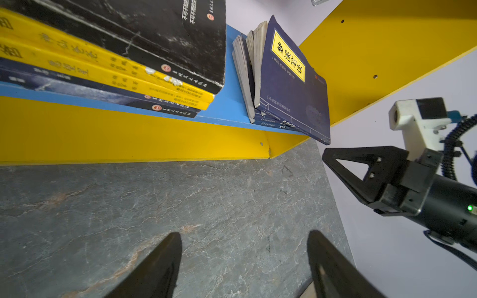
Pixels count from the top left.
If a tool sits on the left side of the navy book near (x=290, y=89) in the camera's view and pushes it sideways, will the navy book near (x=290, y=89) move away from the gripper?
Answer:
yes
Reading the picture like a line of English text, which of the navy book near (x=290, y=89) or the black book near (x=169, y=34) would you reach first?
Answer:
the black book
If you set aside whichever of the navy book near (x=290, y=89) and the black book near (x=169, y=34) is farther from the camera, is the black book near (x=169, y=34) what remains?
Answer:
yes
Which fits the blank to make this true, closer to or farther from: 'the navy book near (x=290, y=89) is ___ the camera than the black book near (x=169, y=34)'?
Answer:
farther from
